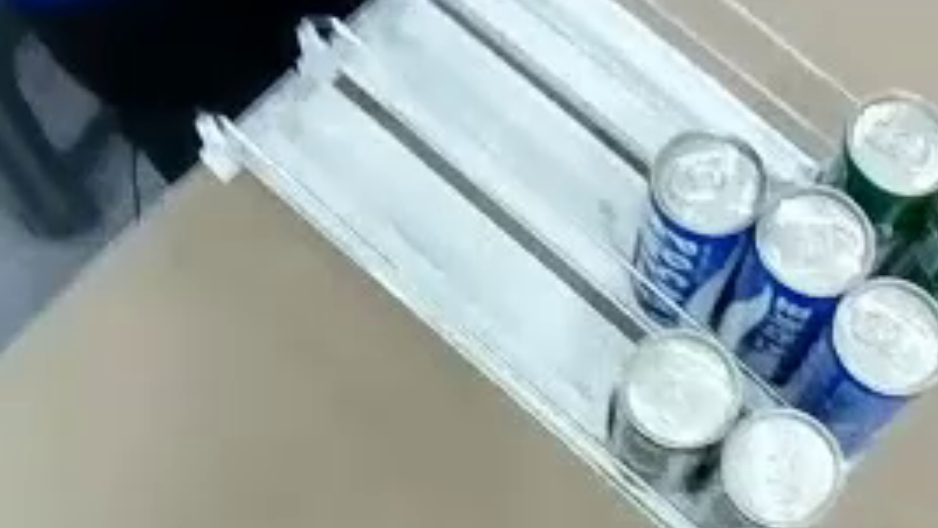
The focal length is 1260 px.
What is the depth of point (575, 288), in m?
0.669
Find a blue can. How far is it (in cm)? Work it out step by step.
Location: (817, 243)
Edges: (749, 247), (833, 310)
Size in the image = √((833 − 749)² + (310 − 247)²) = 105 px
True size ≈ 4.5 cm
Depth = focal length × true size ÷ size in the image = 1260 × 4.5 ÷ 105 = 54.0 cm
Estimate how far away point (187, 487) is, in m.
0.653
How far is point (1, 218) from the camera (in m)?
1.649
